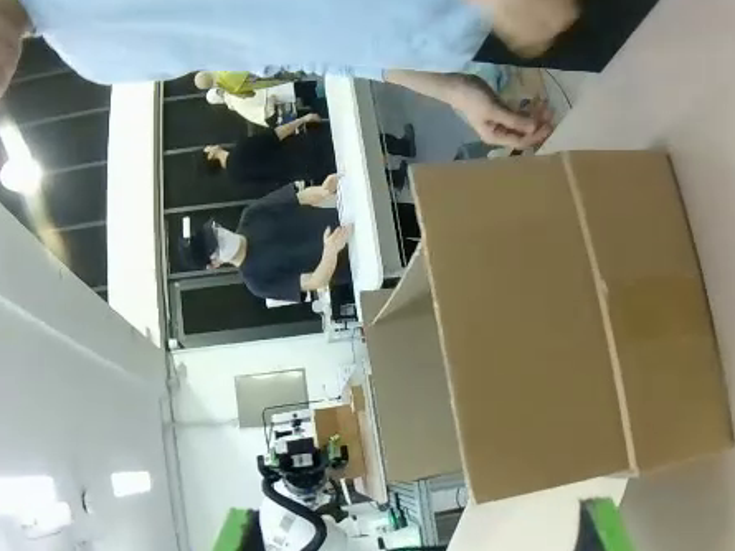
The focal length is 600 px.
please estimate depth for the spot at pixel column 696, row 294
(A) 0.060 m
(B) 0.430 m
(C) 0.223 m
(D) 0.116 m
(B)

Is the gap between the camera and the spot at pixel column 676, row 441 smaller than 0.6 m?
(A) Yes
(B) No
(A)

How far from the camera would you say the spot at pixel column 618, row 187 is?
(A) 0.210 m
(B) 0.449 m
(B)

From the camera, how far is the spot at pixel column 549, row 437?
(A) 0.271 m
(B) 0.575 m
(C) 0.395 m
(C)

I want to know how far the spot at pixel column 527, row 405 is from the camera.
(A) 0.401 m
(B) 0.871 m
(A)

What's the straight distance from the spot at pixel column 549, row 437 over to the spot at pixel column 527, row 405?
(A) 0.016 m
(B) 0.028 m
(B)

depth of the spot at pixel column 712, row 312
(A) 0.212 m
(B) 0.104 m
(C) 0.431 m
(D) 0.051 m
(C)

